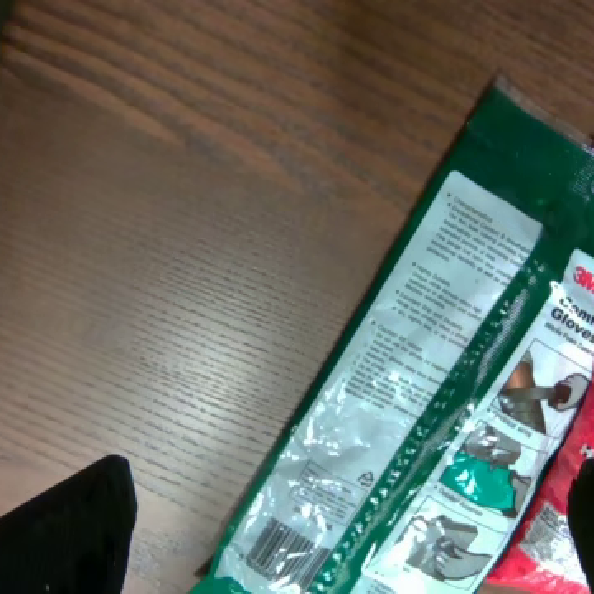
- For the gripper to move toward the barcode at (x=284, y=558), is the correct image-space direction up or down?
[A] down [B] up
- [A]
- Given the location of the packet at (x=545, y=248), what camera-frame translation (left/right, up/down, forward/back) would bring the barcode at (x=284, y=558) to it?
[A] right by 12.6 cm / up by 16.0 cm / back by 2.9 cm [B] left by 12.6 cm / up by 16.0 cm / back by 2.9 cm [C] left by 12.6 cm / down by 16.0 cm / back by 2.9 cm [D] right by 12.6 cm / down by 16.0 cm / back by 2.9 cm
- [A]
